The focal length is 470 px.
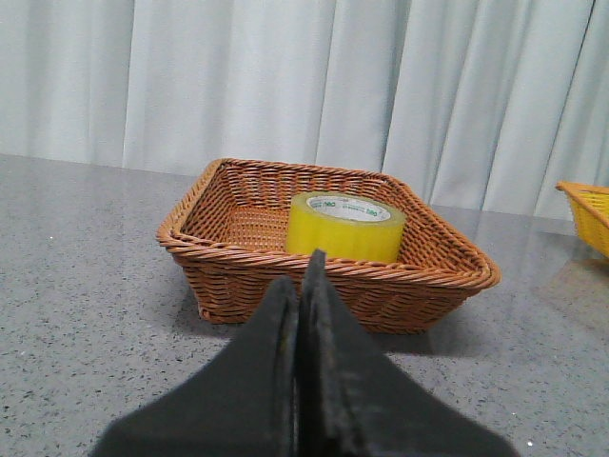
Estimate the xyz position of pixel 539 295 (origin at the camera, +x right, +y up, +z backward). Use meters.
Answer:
(0.236, -0.089, -0.475)

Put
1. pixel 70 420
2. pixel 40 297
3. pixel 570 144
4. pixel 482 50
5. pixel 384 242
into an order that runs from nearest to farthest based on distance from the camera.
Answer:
pixel 70 420
pixel 40 297
pixel 384 242
pixel 482 50
pixel 570 144

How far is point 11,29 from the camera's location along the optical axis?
715mm

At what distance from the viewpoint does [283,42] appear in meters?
0.734

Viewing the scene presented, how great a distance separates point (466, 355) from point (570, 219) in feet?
2.056

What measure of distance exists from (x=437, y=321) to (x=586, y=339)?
0.144m

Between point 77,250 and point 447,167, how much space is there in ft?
1.957

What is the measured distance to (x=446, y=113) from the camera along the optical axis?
78.3cm

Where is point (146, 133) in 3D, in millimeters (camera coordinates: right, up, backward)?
(-260, 120, -765)

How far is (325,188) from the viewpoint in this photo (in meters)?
0.622

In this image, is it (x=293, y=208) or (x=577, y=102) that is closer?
(x=293, y=208)

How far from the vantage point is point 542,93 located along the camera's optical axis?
2.544ft

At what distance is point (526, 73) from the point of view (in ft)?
2.527

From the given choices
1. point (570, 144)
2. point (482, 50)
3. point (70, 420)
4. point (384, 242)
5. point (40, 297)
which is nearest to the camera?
point (70, 420)

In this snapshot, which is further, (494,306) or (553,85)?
(553,85)

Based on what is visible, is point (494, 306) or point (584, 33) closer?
point (494, 306)

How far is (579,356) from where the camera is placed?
0.364 meters

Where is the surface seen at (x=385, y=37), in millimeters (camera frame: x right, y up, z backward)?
(128, 269, -743)

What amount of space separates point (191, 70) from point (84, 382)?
1.887 ft

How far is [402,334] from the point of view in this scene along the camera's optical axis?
35.7 centimetres

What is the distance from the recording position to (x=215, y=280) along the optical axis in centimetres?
31.2

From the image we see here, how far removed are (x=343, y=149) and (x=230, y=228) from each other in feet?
1.060

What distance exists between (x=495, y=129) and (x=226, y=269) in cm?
65.5
